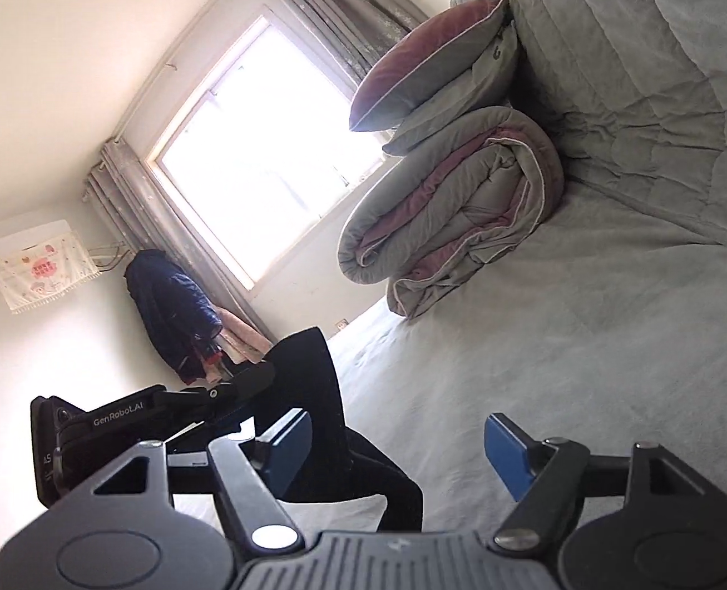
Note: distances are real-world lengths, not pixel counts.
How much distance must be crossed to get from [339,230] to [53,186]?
226.2 cm

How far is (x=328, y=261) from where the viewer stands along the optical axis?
2.633m

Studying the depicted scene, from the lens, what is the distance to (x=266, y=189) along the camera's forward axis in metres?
2.705

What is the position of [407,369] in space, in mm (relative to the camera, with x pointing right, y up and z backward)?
(68, -116, -637)

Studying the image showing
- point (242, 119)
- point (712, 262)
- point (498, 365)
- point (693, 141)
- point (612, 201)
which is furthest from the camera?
point (242, 119)

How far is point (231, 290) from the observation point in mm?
2815

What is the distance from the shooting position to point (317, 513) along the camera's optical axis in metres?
0.434

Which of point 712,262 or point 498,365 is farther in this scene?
point 498,365

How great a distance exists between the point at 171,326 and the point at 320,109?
5.613 feet

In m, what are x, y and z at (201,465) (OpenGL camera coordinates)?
(-0.036, -0.037, -0.081)

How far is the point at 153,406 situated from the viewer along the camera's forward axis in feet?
0.675

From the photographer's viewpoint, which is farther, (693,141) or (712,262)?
(693,141)

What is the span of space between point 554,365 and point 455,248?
1.675 ft

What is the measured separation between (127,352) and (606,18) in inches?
115.96

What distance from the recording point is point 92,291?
8.110 ft

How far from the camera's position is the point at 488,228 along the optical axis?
30.45 inches

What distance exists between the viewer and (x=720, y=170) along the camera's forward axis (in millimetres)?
223

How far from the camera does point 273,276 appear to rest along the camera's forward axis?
2773mm

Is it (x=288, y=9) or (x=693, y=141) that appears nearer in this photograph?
(x=693, y=141)

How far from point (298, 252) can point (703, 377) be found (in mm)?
2600

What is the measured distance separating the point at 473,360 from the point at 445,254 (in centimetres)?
39.2

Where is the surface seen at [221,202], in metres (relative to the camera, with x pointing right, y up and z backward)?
(-1.025, 0.670, -2.812)

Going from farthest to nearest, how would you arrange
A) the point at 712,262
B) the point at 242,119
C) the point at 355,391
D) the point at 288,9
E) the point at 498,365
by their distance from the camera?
the point at 242,119, the point at 288,9, the point at 355,391, the point at 498,365, the point at 712,262
